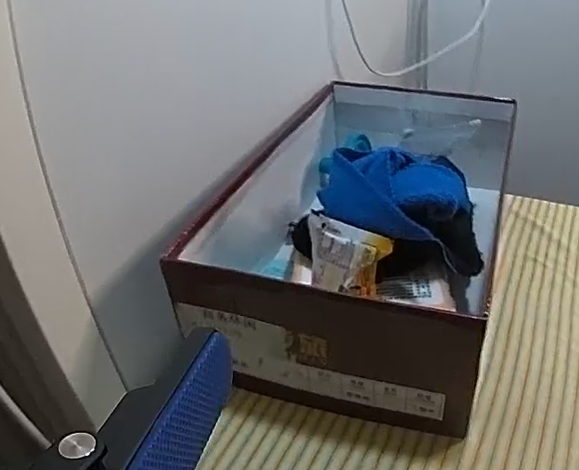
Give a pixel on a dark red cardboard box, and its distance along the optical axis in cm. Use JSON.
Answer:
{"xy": [334, 351], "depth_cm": 30.3}

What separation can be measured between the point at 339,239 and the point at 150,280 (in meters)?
0.132

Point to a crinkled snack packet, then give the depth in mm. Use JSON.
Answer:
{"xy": [347, 258], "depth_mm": 332}

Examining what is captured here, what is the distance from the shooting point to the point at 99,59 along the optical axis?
0.913 feet

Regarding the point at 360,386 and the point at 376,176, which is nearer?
the point at 360,386

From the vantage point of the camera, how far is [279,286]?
0.958 feet

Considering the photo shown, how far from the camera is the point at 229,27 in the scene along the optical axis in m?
0.374

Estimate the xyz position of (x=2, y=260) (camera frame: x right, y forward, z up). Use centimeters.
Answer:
(-14.8, 25.1, -1.5)

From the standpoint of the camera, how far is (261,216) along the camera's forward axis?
433mm

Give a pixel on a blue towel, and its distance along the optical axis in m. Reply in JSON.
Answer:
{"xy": [396, 188], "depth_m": 0.342}

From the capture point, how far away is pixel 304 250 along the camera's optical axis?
1.266ft

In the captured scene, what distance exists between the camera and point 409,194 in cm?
33.2

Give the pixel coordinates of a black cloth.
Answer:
[458, 245]

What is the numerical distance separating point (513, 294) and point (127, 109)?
31.4 cm

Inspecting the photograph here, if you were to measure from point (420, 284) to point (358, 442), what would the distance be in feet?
0.370

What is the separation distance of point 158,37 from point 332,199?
15.1 cm

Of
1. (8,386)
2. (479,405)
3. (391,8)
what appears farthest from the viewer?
(391,8)

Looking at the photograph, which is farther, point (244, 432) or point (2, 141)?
point (244, 432)

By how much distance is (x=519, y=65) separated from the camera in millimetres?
697

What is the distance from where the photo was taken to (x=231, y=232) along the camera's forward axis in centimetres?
39.1

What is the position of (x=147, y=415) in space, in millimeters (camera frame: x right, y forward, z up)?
(-26, 92, -32)
